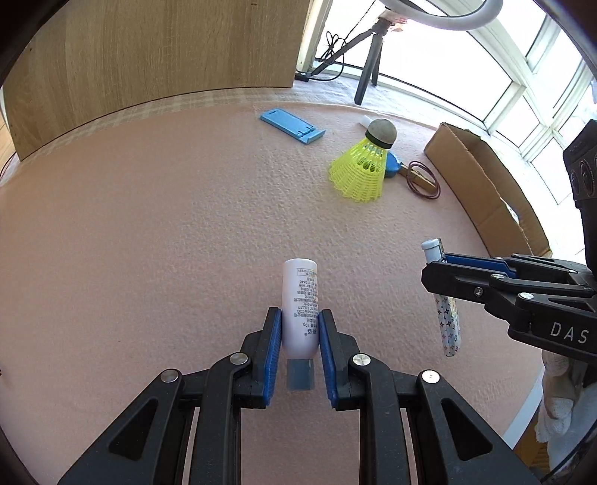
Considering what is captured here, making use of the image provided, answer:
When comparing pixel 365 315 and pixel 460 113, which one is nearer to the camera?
pixel 365 315

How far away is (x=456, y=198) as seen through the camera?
0.955 ft

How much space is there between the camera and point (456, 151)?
26.5 cm

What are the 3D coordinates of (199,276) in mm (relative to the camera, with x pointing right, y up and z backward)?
(-75, -17, -159)

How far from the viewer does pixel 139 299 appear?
0.139m

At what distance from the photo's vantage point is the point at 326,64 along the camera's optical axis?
0.364 m

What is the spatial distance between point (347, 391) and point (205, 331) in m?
0.112

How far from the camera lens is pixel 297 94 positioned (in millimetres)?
332

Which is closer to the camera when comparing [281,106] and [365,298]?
[365,298]

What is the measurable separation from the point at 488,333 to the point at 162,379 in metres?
0.306

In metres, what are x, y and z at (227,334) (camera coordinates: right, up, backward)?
(-0.050, -0.055, -0.145)

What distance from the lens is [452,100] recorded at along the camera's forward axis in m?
0.589

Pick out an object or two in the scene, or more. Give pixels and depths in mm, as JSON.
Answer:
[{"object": "small white tube", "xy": [300, 304], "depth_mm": 119}]

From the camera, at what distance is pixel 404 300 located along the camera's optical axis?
0.617ft

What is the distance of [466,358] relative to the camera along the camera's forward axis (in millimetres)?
173

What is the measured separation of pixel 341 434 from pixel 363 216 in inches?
7.72

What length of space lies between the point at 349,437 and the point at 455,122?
2.802 feet

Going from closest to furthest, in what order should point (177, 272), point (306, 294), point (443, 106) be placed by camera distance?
point (306, 294) → point (177, 272) → point (443, 106)
